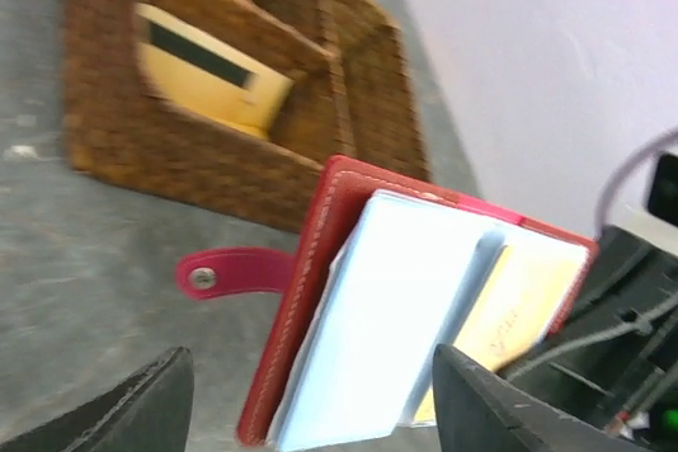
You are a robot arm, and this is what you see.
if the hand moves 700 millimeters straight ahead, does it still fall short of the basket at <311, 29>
No.
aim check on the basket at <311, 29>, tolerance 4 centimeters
No.
